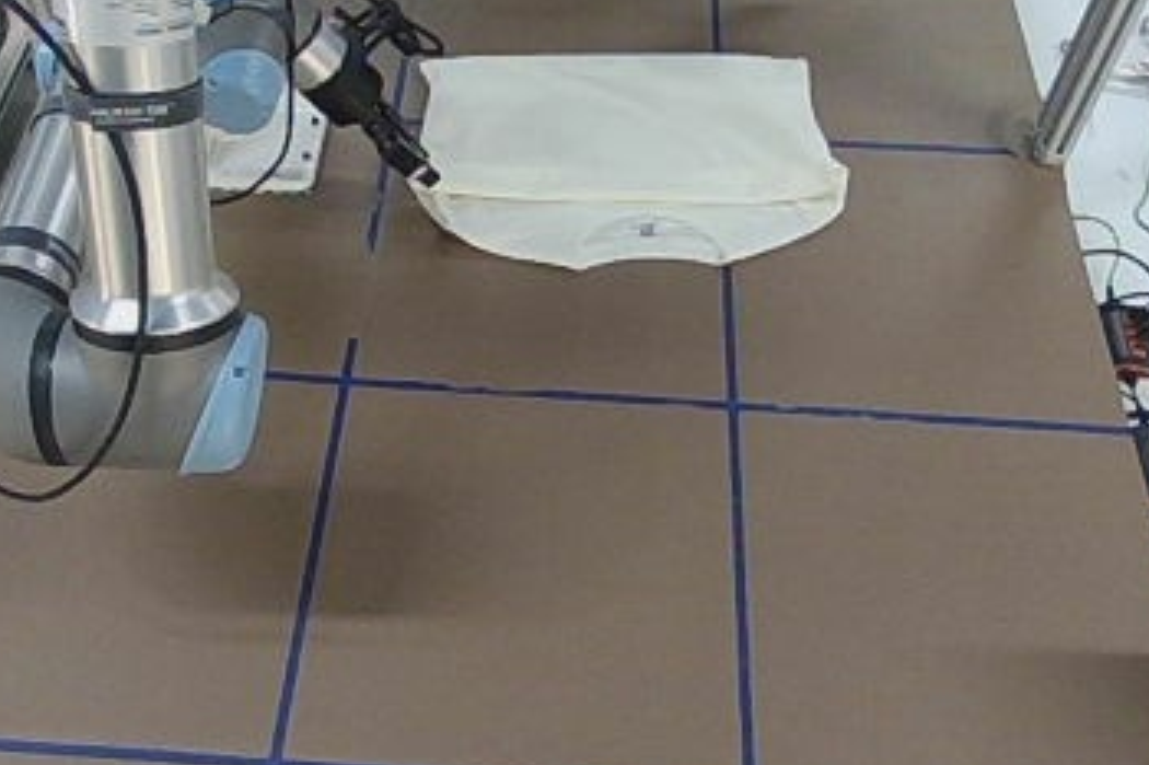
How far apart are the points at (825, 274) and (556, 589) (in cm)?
49.6
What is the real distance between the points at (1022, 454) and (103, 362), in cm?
87.5
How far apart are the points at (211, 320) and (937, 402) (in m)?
0.767
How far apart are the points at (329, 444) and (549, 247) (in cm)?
34.1
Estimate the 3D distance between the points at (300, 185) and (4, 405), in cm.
63.5
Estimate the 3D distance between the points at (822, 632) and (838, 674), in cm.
4.2
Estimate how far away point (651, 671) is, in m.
1.070
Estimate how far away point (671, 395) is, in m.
1.242
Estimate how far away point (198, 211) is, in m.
0.809
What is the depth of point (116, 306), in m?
0.813
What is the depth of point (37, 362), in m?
0.837
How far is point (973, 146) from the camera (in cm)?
145.7
